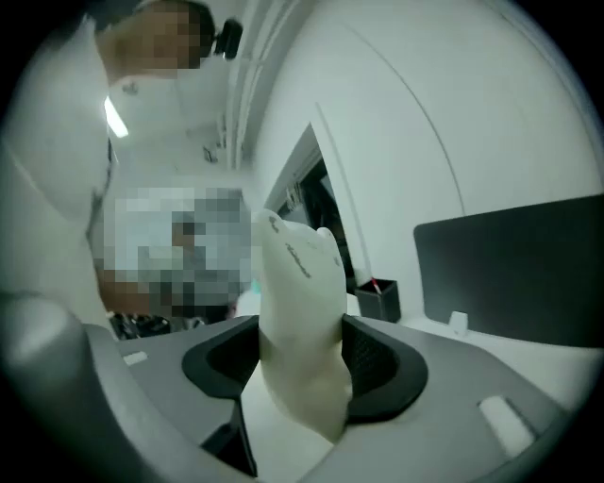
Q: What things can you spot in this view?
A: Off-white object, black gripper jaws, person in white, black holder, dark panel, ceiling light, pipes
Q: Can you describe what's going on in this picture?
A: A fisheye view looks across a grey work surface, with dark gripper jaws around a smooth off-white object with small dark writing on it. A person in a white top stands on the left, with their face pixelated. Behind are pale walls, a dark panel on the right, and a black holder with something red in it.
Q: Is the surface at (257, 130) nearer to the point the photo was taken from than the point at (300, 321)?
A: no
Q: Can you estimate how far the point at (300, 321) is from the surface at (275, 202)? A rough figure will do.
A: 2.3 metres
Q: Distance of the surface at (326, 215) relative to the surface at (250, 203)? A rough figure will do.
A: 1.7 metres
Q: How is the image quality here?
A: Soft, with fisheye distortion and some pixelated areas
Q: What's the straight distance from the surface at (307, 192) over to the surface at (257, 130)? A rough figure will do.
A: 1.4 metres
